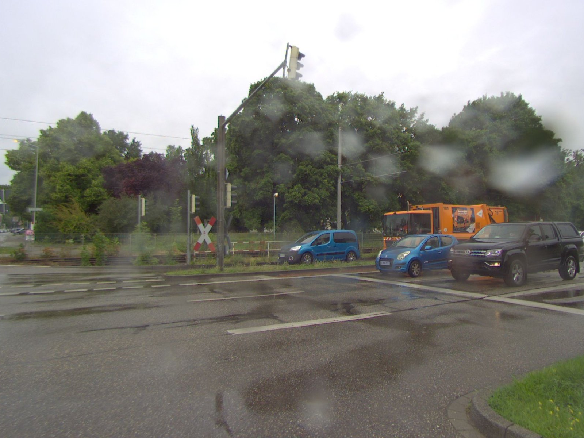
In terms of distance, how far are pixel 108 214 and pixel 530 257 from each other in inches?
1178

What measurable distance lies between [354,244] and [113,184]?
94.0 feet

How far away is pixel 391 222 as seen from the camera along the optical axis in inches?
883

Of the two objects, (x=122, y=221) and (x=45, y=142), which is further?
(x=45, y=142)

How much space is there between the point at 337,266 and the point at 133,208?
1957 cm

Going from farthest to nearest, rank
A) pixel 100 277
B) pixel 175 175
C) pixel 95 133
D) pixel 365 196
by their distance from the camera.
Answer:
pixel 95 133 → pixel 175 175 → pixel 365 196 → pixel 100 277

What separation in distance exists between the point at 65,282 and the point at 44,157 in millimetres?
44219

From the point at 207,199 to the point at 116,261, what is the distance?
1864cm

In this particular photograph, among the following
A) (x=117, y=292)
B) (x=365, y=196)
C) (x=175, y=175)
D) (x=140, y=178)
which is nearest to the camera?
(x=117, y=292)

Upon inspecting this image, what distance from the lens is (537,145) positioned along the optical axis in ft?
163

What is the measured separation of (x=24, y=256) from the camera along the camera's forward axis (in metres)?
20.0

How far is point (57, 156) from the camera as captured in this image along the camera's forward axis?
4785 centimetres

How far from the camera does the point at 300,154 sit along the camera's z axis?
35.9 metres

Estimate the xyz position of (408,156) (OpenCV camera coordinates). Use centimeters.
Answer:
(1422, -737, 4339)

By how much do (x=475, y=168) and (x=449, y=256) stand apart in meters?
42.2

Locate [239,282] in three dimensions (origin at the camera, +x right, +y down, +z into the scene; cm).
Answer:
(-195, 229, 1348)

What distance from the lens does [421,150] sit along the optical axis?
4035cm

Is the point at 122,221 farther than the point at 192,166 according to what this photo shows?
No

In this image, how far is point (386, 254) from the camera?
41.1 ft

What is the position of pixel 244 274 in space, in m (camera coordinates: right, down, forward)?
(-1.77, 1.98, 13.38)

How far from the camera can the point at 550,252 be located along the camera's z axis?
12.4ft

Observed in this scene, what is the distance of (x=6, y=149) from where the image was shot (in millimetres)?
44995

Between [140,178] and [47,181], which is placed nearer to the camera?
[140,178]
